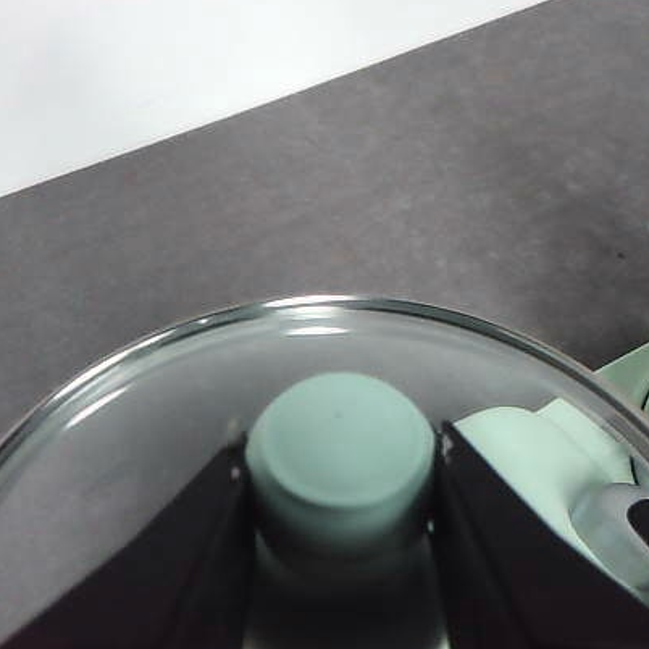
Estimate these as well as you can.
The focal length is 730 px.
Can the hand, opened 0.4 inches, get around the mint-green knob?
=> no
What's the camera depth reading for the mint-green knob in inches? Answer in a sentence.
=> The mint-green knob has a depth from the camera of 4.2 inches.
